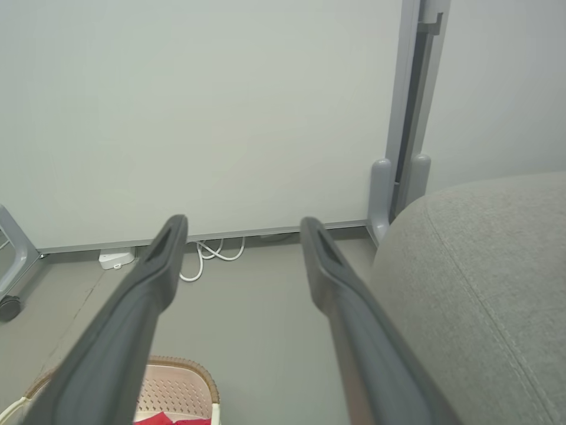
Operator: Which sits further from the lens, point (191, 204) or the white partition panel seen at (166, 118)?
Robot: Point (191, 204).
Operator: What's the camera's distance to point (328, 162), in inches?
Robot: 25.1 in.
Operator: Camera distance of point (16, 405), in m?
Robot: 0.337 m.
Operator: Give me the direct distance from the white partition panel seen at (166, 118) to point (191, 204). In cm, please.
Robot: 21.2 cm.
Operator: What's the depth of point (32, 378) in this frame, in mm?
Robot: 521 mm.
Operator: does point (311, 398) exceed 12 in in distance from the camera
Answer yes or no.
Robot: Yes.
